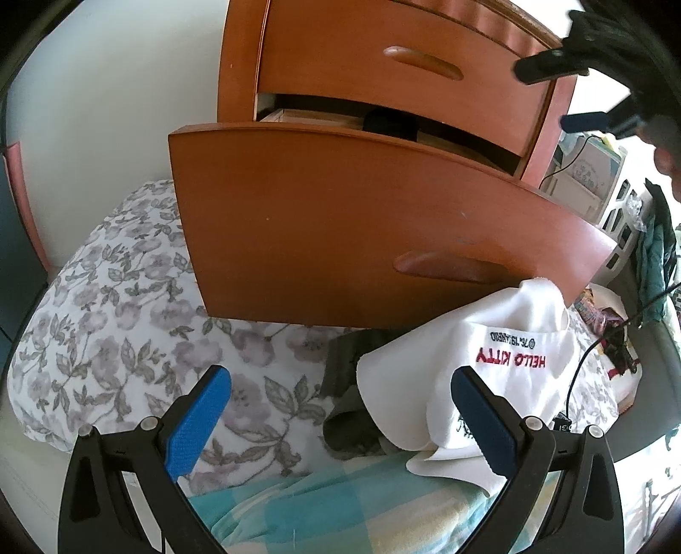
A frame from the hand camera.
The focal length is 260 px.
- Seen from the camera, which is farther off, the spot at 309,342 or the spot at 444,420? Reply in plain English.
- The spot at 309,342 is the more distant one.
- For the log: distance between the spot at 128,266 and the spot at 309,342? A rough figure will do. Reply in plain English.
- Close to 37 cm.
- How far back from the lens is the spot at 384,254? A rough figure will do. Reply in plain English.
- I'd estimate 16 cm.
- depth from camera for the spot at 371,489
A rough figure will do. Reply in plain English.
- About 13 cm from the camera.
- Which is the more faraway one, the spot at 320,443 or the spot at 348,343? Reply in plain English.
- The spot at 348,343 lies farther out.
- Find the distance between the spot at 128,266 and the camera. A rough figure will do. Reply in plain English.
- Estimated at 36 cm.
